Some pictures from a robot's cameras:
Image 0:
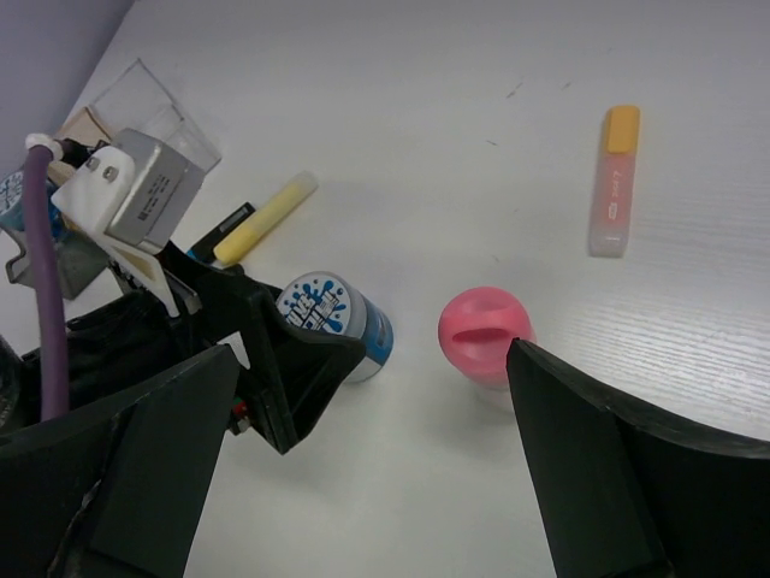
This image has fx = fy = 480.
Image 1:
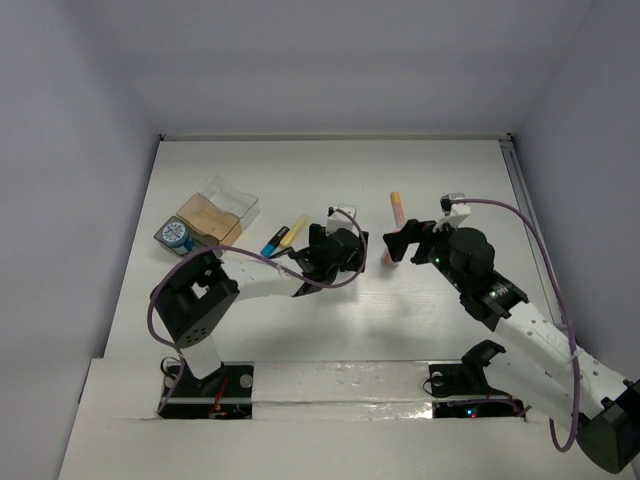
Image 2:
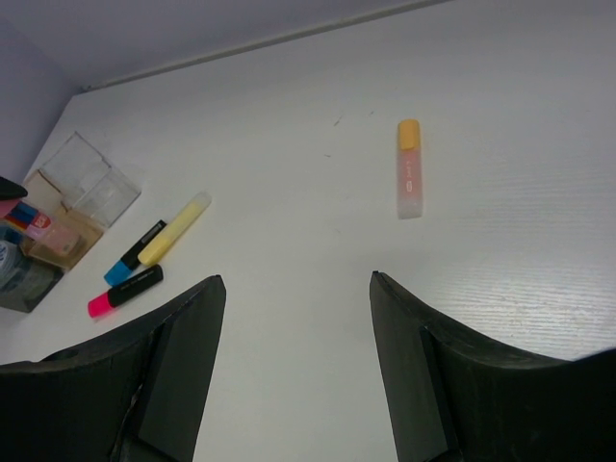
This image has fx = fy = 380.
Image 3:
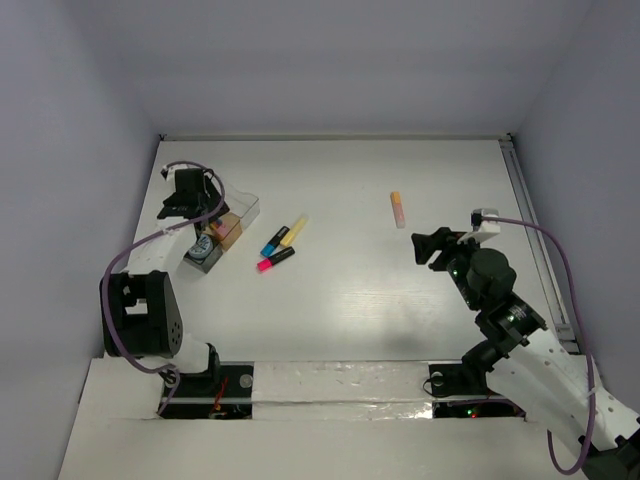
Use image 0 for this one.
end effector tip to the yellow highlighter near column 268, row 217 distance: 324 mm.
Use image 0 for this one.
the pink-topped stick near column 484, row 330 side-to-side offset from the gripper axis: Right: 47 mm.
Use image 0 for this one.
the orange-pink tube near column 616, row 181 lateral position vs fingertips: Right: 166 mm.
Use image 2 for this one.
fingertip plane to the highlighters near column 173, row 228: 236 mm.
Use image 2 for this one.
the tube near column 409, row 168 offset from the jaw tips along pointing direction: 220 mm.
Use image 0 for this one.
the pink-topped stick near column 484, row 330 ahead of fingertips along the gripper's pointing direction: 39 mm.
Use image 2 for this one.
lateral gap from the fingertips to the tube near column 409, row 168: Right: 109 mm.
